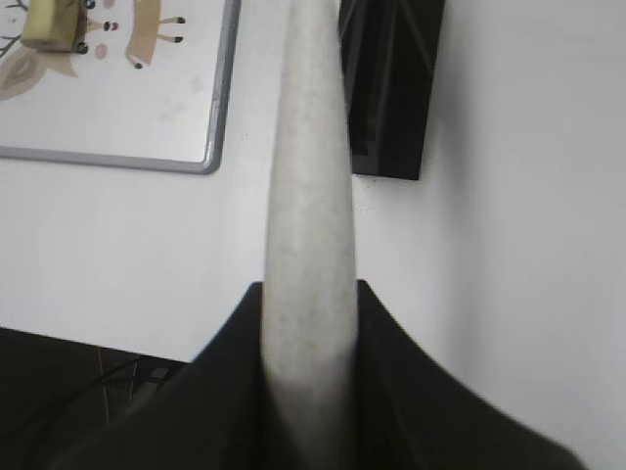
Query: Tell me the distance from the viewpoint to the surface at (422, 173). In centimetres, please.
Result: 35.6 centimetres.
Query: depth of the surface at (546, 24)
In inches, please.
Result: 13.8 inches.
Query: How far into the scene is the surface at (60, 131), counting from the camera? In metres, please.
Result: 0.396 metres.
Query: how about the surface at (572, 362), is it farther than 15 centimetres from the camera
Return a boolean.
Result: True
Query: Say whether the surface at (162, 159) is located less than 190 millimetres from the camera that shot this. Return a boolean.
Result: False
